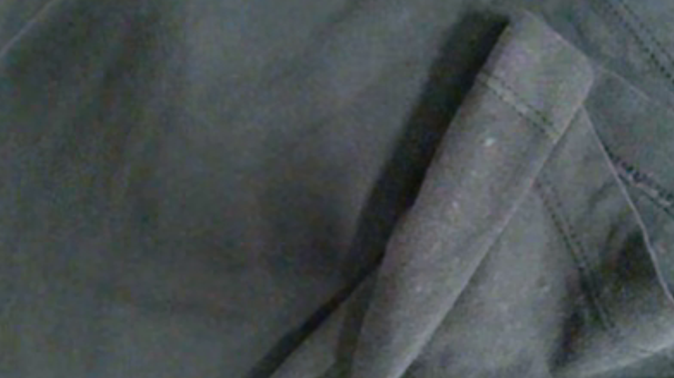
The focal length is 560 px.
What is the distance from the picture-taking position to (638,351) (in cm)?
17.8

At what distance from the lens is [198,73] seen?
235 millimetres

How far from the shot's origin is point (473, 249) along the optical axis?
0.189 meters

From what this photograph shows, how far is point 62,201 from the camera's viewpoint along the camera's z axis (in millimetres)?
263

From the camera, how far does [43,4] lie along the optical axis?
0.261 meters

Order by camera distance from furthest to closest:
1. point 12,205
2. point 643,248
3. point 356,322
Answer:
point 12,205
point 356,322
point 643,248

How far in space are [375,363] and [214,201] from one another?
0.094m

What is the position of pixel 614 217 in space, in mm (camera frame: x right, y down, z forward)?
(92, 9, 181)

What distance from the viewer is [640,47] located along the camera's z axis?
0.179 meters

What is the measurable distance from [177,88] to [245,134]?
1.48 inches

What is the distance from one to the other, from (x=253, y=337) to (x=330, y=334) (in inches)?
1.42

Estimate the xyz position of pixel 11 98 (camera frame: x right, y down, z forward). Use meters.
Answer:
(-0.155, -0.043, 0.270)

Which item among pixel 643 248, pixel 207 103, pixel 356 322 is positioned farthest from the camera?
pixel 207 103

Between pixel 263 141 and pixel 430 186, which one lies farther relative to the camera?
pixel 263 141

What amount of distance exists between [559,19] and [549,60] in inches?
0.99

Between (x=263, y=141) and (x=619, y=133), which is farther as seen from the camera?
(x=263, y=141)

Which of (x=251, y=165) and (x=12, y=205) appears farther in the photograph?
(x=12, y=205)

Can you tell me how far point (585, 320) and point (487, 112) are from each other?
0.077 m

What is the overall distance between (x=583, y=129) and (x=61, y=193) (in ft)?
0.743

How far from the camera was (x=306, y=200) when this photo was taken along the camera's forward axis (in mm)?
220

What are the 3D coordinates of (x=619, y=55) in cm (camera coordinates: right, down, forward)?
(9.2, -4.3, 18.1)

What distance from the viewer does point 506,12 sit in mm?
193

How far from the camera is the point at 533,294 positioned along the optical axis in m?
0.190
